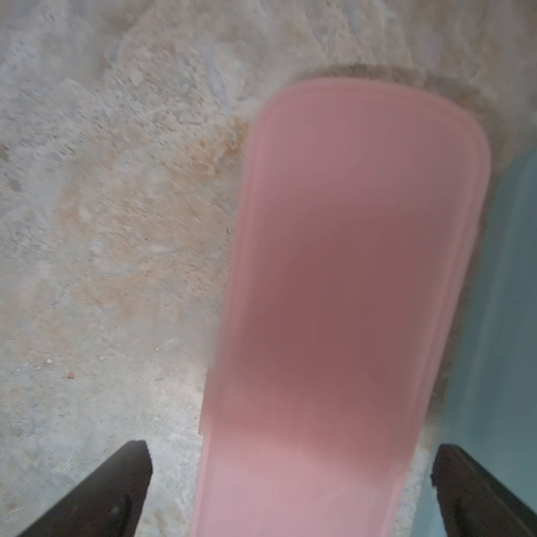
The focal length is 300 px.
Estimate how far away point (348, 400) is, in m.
0.118
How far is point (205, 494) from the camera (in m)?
0.135
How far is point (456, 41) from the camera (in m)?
0.099
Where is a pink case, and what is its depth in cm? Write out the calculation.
Pixel: (337, 278)
Edge pixels: (226, 299), (447, 336)
Size in the image = sqrt((447 - 226)**2 + (336 - 299)**2) = 224 px
Physical size ~ 8.5 cm
Distance from the camera = focal length * physical size / size in the image = 300 * 8.5 / 224 = 11.4 cm
